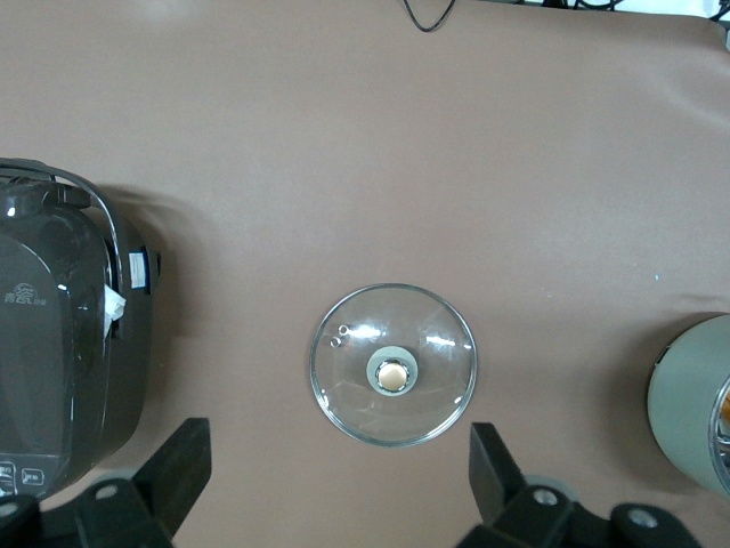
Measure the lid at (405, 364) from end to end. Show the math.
True size ≈ 23.8 cm
Edge pixels: (310, 364), (476, 364)
Size in the image = 476 - 310 = 166 px
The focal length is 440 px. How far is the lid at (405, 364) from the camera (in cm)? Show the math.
Distance from the camera = focal length * true size / size in the image = 440 * 23.8 / 166 = 63.1 cm
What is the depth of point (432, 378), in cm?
63.6
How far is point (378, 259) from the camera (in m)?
0.636
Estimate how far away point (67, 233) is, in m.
0.501
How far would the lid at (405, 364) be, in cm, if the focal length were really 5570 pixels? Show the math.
Distance from the camera = focal length * true size / size in the image = 5570 * 23.8 / 166 = 798.6 cm
